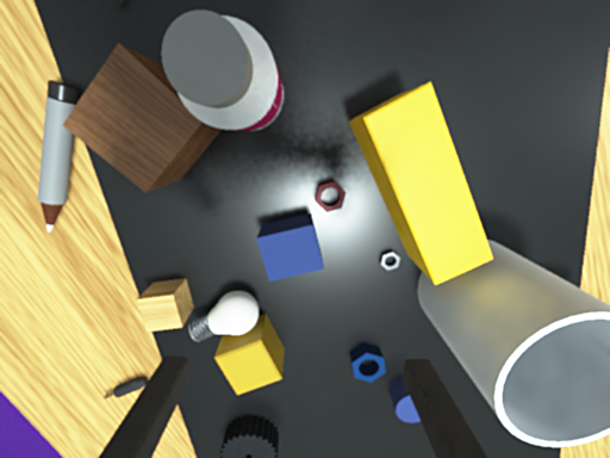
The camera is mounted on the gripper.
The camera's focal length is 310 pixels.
Query: Give me the depth of the bulb seen at <226, 316>. No need to be exact.
Result: Along the camera's viewing axis, the bulb seen at <226, 316> is 215 mm out.
Query: Quick check: how far is the block seen at <290, 247> from the nut seen at <336, 202>? No need to be exact.
Result: The distance from the block seen at <290, 247> to the nut seen at <336, 202> is 48 mm.
Query: Please tell me whether the block seen at <290, 247> or the bottle seen at <222, 70> is farther from the camera.
Result: Checking the block seen at <290, 247> against the bottle seen at <222, 70>, the farther from the camera turns out to be the block.
Query: point <292, 195> or point <397, 199> nearer to camera
Result: Comparing how far point <292, 195> and point <397, 199> are from the camera, the nearer is point <397, 199>.
